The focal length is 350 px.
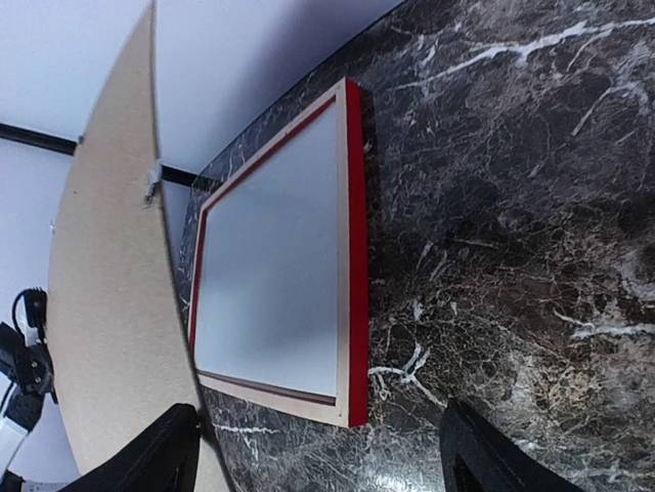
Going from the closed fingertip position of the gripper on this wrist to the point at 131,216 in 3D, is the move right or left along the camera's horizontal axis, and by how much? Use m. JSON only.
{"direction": "left", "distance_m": 0.082}

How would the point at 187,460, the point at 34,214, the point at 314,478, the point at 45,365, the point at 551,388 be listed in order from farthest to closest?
the point at 34,214
the point at 45,365
the point at 314,478
the point at 551,388
the point at 187,460

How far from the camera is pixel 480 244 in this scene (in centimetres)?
21.1

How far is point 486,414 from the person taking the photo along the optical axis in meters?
0.180

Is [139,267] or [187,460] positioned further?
[139,267]

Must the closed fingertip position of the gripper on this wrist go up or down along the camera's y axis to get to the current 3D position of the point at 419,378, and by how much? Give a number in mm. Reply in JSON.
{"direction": "down", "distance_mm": 40}

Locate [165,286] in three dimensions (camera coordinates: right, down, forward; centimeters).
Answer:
(-5.4, 1.4, 11.4)

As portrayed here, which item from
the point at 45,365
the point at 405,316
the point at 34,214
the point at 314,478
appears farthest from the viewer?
the point at 34,214

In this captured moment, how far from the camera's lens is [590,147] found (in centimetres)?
15.6

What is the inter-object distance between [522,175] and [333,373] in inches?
8.35

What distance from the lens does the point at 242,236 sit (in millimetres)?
501

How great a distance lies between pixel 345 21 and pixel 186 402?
452 mm

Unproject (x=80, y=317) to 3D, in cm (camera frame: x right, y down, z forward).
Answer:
(-17.1, 5.1, 20.9)

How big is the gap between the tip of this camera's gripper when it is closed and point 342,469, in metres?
0.220

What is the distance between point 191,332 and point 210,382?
0.156m

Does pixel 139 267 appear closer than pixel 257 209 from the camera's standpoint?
Yes

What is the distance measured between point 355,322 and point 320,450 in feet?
0.439

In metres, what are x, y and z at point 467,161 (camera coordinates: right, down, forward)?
(0.106, -0.061, 0.230)

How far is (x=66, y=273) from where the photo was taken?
10.13 inches

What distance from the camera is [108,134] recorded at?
0.599 feet

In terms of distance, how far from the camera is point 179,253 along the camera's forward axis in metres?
0.852

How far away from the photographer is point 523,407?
162mm

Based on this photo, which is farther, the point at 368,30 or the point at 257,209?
the point at 257,209

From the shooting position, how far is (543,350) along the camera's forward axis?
162mm

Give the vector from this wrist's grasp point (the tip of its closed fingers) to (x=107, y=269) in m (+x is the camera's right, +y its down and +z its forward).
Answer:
(-0.110, -0.040, 0.067)

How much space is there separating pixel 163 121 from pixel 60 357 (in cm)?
52.5

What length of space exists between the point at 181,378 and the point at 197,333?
529 millimetres
